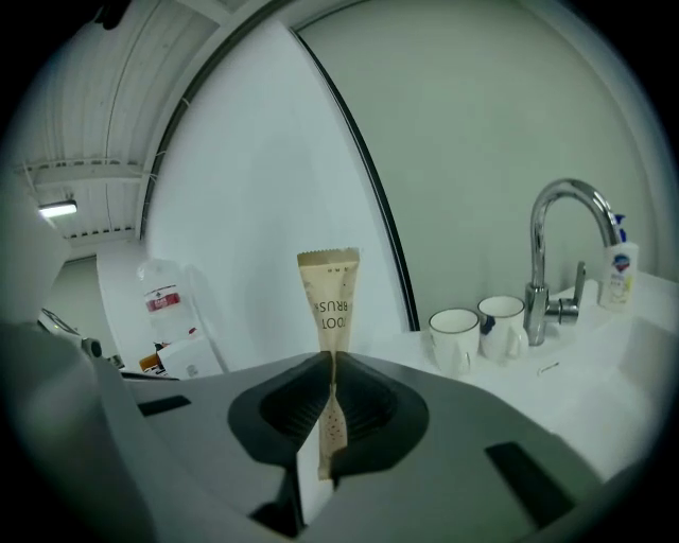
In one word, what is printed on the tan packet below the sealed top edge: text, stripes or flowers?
text
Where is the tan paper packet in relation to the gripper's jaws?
held between the jaws
How far is the spot at x=464, y=238 from where the picture was taken? Roughly is fine.
35 cm
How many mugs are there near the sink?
two mugs
Depth to the spot at x=211, y=186, please. Roughly is fine.
52 cm
Please tell me the depth of the tan paper toothbrush packet at x=330, y=301 as seen from the camera. Roughly is fine.
11 cm
